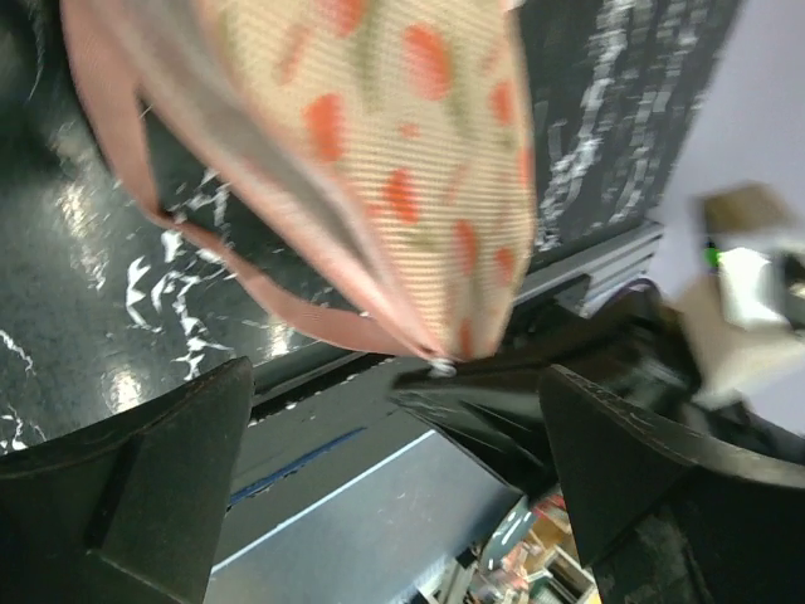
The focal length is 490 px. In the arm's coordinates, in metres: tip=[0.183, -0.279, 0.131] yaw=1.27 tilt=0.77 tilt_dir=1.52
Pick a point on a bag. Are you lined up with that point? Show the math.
Bag: at (367, 122)
Spot straight below the gripper: (207, 214)
Error right in the picture ≈ 0.042 m
Error up in the picture ≈ 0.049 m
Picture right, in the arm's axes = (cos(yaw), sin(yaw)) = (cos(1.27), sin(1.27)) = (0.296, 0.955)
Picture up, in the arm's axes = (-sin(yaw), cos(yaw)) = (-0.955, 0.296)
Move = error right * picture right + error up * picture up = 0.042 * (0.296, 0.955) + 0.049 * (-0.955, 0.296) = (-0.034, 0.055) m
Target = tip + move = (0.183, -0.279) + (-0.034, 0.055) = (0.149, -0.224) m
Length of the move = sqrt((-0.034)^2 + 0.055^2) = 0.065 m
Lined up (within 0.02 m)? 0.065 >= 0.02, so no
